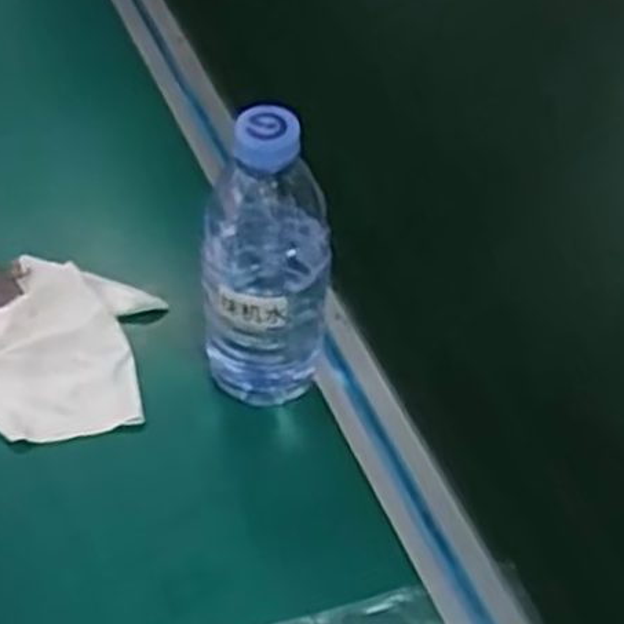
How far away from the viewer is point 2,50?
3.560ft

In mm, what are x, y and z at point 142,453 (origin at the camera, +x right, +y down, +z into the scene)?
(-103, 86, 614)

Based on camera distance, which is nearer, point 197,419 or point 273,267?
point 273,267

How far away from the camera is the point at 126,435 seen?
0.617 meters

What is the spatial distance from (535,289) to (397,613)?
1.840 meters

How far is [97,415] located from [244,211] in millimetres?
165

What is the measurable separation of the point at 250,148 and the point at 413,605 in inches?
10.08

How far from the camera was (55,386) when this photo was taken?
2.047ft

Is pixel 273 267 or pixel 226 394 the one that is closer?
pixel 273 267

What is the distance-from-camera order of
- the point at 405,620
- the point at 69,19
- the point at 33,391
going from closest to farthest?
the point at 405,620 < the point at 33,391 < the point at 69,19

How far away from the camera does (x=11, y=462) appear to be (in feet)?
1.946

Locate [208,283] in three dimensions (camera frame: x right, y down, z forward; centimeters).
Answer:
(-5.7, -1.6, 56.5)

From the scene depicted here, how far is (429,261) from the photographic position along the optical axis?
2196 millimetres

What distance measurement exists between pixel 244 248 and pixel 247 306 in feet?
0.101

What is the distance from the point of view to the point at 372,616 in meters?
0.540

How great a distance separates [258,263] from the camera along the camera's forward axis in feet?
1.811

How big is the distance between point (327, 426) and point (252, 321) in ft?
0.331

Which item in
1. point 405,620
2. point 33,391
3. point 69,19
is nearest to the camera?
point 405,620

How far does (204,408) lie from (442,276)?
167.6cm

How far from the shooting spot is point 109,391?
2.036 ft

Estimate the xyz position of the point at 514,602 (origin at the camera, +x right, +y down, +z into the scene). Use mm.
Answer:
(109, 157, 551)

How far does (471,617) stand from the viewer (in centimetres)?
54.1

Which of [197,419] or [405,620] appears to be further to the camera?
[197,419]
